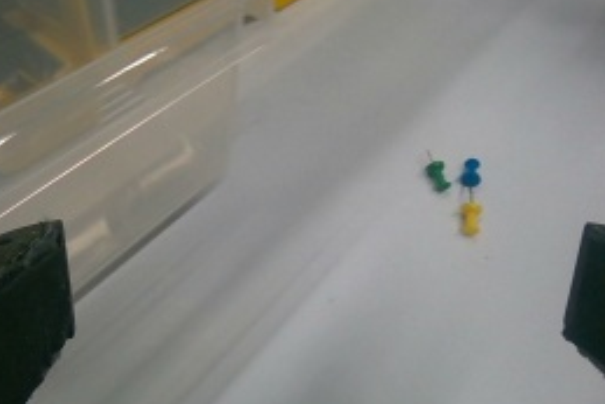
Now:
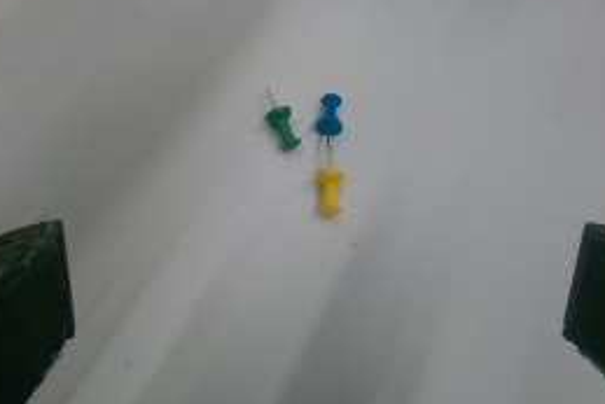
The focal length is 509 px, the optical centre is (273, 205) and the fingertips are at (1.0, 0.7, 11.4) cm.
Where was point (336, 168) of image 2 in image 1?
[477, 203]
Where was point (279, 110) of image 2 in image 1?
[435, 164]
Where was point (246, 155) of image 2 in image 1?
[409, 191]
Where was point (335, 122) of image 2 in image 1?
[475, 177]
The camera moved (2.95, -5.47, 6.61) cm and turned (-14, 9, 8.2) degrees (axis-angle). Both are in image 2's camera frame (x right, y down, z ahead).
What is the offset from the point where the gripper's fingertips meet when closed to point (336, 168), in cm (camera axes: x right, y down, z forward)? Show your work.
Same point in image 1: (477, 203)
Lens distortion: small
Without the rotation = (477, 203) rotated by (14, -9, -8.2) degrees = (383, 56)
Parallax in y = 56 - 168 = -112 px
Pixels from centre = 56 - 205 = -149 px
Depth = (focal length × move down - pixels from centre × move ahead) / parallax = (509 × (-5.47) - (-149) × 6.61) / (-112) = (-2784.23 - (-984.89)) / (-112) = -1799.34 / (-112) = 16.1 cm
Right of the camera = (x - centre x) × depth / focal length = (336 - 273) × 16.1 / 509 = 2.0 cm
Down from the camera = (y - centre y) × depth / focal length = (168 - 205) × 16.1 / 509 = -1.2 cm
From the fingertips = (right, down, depth) - fingertips = (2.0, -1.2, 16.1) - (1.0, 0.7, 11.4) = (1.0, -1.9, 4.7) cm
Would the fingertips close on that exact spot? no
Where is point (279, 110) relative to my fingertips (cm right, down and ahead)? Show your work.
Same point in image 1: (435, 164)
Lens distortion: small
Without the rotation = (435, 164) rotated by (14, -9, -8.2) degrees = (340, 20)
Parallax in y = 20 - 110 = -90 px
Pixels from centre = 20 - 205 = -185 px
Depth = (focal length × move down - pixels from centre × move ahead) / parallax = (509 × (-5.47) - (-185) × 6.61) / (-90) = (-2784.23 - (-1222.85)) / (-90) = -1561.38 / (-90) = 17.3 cm
Right of the camera = (x - centre x) × depth / focal length = (279 - 273) × 17.3 / 509 = 0.2 cm
Down from the camera = (y - centre y) × depth / focal length = (110 - 205) × 17.3 / 509 = -3.2 cm
From the fingertips = (right, down, depth) - fingertips = (0.2, -3.2, 17.3) - (1.0, 0.7, 11.4) = (-0.8, -3.9, 5.9) cm
Would the fingertips close on that exact spot? no
